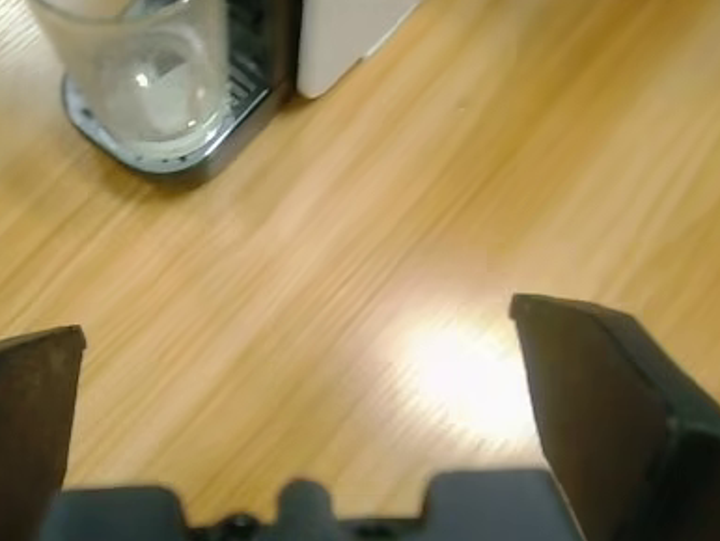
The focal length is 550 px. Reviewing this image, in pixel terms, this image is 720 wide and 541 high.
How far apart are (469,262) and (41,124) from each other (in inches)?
9.20

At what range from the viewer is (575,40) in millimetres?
360

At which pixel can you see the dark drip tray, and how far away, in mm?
(170, 146), 256 mm

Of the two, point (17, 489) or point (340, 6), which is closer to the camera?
point (17, 489)

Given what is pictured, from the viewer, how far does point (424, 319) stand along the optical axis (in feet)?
0.938

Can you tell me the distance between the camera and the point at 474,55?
34.5 cm

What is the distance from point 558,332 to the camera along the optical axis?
109mm

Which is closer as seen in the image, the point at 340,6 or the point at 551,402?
the point at 551,402

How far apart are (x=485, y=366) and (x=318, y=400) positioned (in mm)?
86

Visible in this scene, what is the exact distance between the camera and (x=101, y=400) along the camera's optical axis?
0.244m

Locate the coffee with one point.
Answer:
(152,94)

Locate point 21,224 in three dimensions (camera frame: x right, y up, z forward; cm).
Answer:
(-16.9, 2.4, 26.7)

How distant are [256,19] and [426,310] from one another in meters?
0.152

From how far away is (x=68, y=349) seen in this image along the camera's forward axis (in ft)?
0.351

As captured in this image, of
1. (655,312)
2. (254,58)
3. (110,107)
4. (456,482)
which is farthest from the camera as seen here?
(655,312)

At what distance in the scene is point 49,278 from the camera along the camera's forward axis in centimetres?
26.0

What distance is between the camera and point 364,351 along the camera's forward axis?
27.5 cm

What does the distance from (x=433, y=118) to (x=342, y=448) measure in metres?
0.186

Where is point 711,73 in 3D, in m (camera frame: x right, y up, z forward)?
(0.201, 0.110, 0.367)
